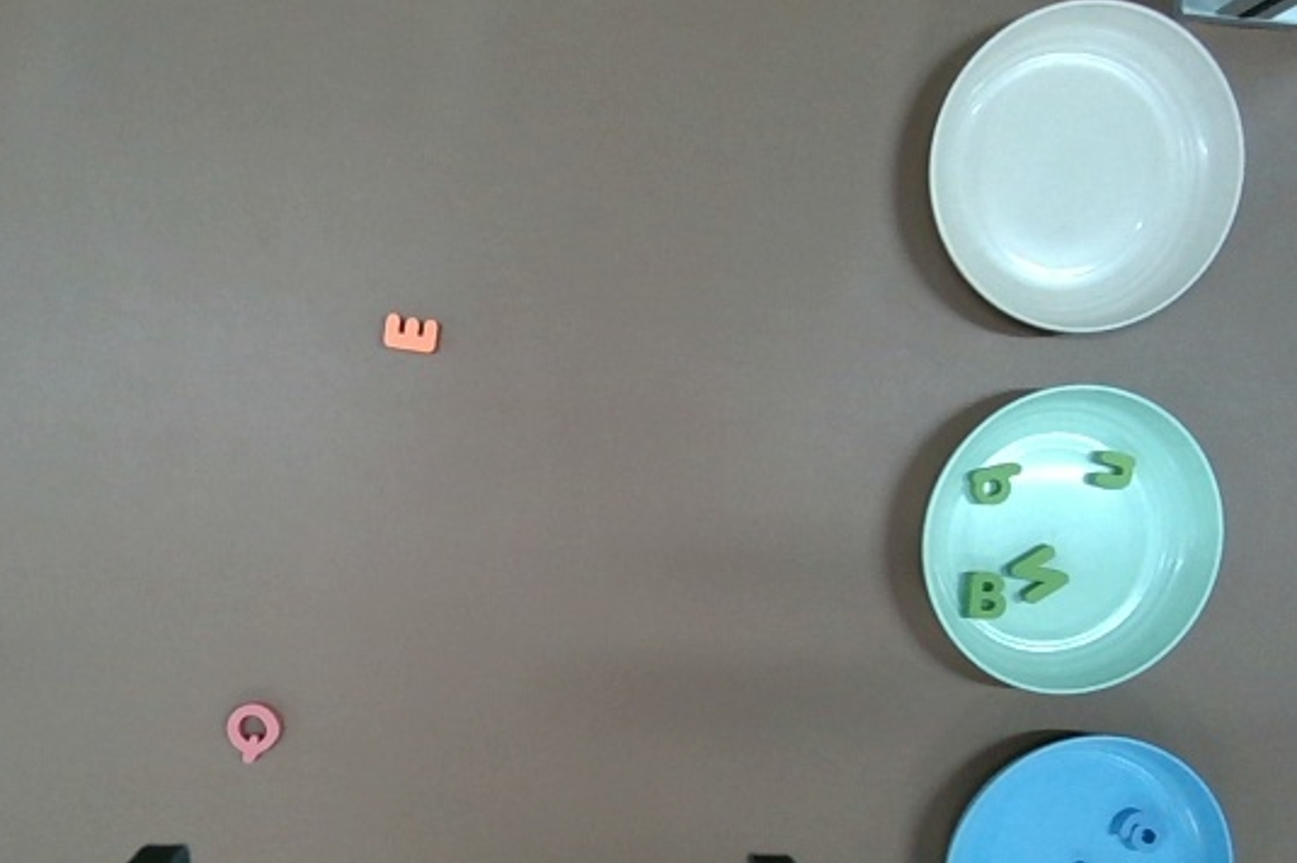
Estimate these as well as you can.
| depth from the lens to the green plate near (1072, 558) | 61.5cm |
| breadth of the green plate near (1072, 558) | 19.8cm |
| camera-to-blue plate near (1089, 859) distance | 63.7cm |
